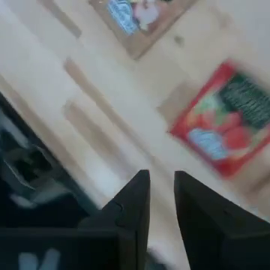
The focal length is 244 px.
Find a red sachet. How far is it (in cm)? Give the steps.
Position in the image: (234, 121)
Edge pixels: (205, 159), (262, 88)
Size in pixels = √((262 - 205)² + (159 - 88)²) = 91 px
Actual size ≈ 7.0 cm
Depth = focal length × actual size / size in pixels = 244 × 7.0 / 91 = 18.8 cm
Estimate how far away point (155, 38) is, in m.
0.194
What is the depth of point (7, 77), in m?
0.292
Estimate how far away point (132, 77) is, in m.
0.216
